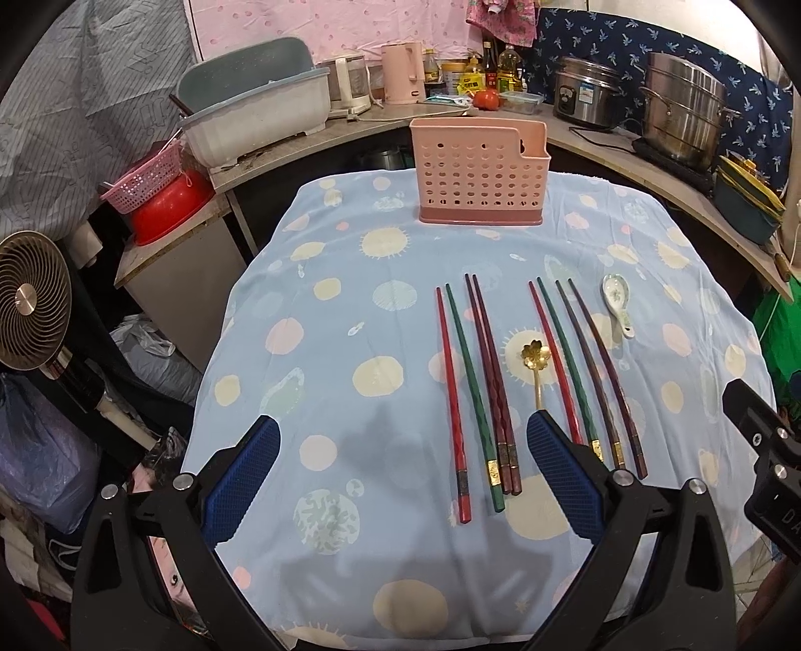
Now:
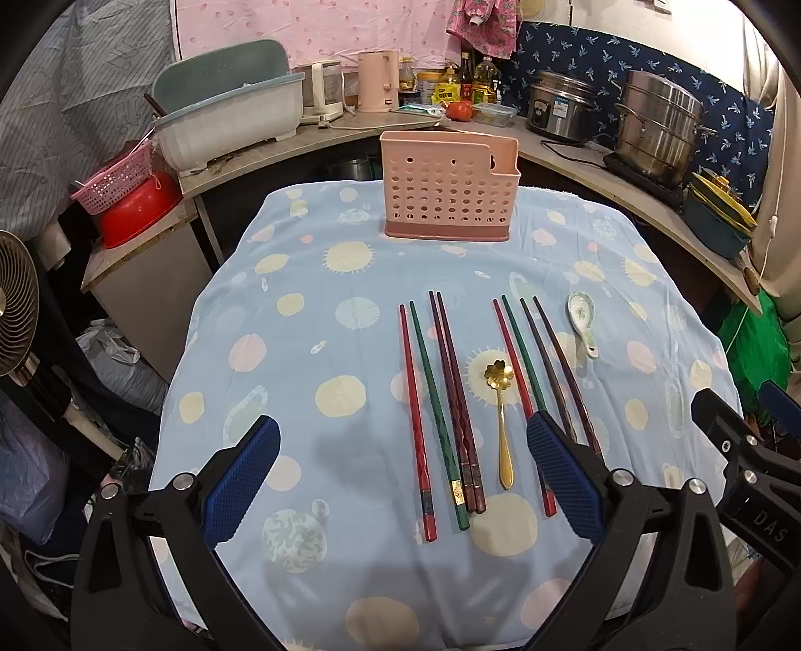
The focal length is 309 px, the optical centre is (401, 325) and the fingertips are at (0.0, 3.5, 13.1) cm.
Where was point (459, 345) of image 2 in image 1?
[496, 326]
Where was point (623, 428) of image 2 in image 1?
[659, 411]
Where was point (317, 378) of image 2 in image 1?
[355, 359]
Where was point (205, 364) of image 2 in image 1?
[241, 349]
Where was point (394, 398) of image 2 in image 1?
[431, 378]
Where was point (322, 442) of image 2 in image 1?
[358, 422]
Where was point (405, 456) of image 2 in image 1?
[442, 435]
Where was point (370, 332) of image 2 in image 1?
[408, 314]
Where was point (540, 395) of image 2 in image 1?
[577, 376]
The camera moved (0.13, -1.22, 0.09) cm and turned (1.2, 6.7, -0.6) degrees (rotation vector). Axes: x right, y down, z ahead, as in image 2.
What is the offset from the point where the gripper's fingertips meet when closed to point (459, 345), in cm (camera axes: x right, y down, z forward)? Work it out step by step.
Same point in image 1: (496, 326)
Lens distortion: small
Corrected for the turn = (496, 326) rotated by (-1.2, -6.7, 0.6) degrees = (458, 333)
Parallax in y = 333 - 345 = -12 px
Pixels from centre = 333 - 325 = 8 px
Depth = (focal length * move down - pixels from centre * move ahead) / parallax = (309 * (-1.22) - 8 * 0.09) / (-12) = (-376.98 - 0.72) / (-12) = -377.7 / (-12) = 31.5 cm
Right of the camera = (x - centre x) * depth / focal length = (459 - 401) * 31.5 / 309 = 5.9 cm
Down from the camera = (y - centre y) * depth / focal length = (345 - 325) * 31.5 / 309 = 2.0 cm
From the fingertips = (right, down, depth) - fingertips = (5.9, 2.0, 31.5) - (0.0, 3.5, 13.1) = (5.9, -1.5, 18.4) cm
Would closing now pinch that exact spot? no
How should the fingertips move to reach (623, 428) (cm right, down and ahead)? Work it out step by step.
Same point in image 1: (659, 411)
Lens distortion: too large to triangulate
Depth by eye ≈ 23.2 cm
Right of the camera ≈ 21.7 cm
Down from the camera ≈ 10.2 cm
From the fingertips = (right, down, depth) - fingertips = (21.7, 10.2, 23.2) - (0.0, 3.5, 13.1) = (21.7, 6.7, 10.1) cm
Would closing now pinch that exact spot? no
